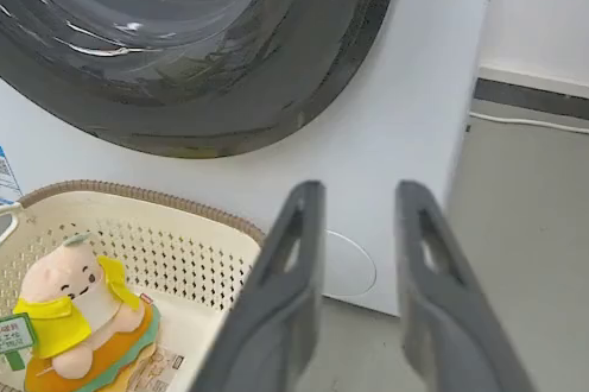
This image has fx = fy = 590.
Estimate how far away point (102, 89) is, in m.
0.529
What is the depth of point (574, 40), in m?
0.964
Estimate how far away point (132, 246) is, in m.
0.675
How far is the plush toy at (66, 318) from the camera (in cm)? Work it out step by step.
Physical span: about 13.3 cm
Endpoints: (21, 292), (138, 361)
Span in pixels = sqrt((138 - 21)^2 + (361 - 292)^2) = 136 px
Depth = focal length * physical span / span in pixels = 590 * 13.3 / 136 = 57.7 cm
